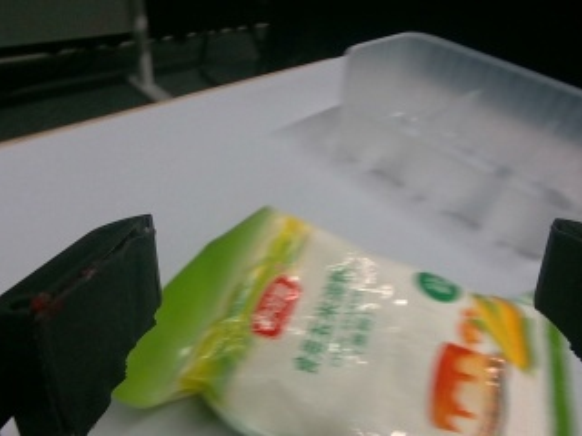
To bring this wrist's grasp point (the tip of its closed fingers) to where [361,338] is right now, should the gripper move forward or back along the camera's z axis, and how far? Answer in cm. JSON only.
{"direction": "forward", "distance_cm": 8.6}

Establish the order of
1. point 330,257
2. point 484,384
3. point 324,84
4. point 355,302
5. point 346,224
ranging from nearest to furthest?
point 484,384
point 355,302
point 330,257
point 346,224
point 324,84

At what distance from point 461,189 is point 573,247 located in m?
0.249

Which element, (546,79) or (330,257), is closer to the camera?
(330,257)

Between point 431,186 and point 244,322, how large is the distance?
205 mm

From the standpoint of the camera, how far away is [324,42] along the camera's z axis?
4.462 feet

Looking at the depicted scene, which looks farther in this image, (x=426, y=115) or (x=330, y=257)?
(x=426, y=115)

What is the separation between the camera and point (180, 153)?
0.348 meters

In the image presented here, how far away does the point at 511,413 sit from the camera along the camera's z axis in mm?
172

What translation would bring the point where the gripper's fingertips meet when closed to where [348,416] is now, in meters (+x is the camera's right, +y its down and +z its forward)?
(0.009, 0.078, 0.055)

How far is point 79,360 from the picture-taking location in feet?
0.204

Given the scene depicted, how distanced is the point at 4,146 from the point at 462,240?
1.219 ft

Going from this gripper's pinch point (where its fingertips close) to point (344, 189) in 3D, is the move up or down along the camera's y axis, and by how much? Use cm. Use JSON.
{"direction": "up", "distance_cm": 3.2}

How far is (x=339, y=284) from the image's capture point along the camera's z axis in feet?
0.725

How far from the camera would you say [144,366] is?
181 mm

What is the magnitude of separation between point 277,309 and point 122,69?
1988 mm

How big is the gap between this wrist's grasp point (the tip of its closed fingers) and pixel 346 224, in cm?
19.3

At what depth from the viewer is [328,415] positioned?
168 millimetres

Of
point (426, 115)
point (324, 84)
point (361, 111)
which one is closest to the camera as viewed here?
point (361, 111)

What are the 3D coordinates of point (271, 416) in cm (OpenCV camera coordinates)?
(-0.8, 8.4, 16.6)

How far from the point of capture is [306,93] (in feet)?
1.548

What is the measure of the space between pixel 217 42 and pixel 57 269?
2447 millimetres

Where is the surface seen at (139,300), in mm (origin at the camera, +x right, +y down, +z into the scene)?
(-30, 16, 79)

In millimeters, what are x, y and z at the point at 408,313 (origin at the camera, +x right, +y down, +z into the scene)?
(62, 50, 205)

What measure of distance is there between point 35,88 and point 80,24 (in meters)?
0.362

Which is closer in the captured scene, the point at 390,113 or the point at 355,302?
the point at 355,302

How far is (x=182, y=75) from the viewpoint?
6.222 ft
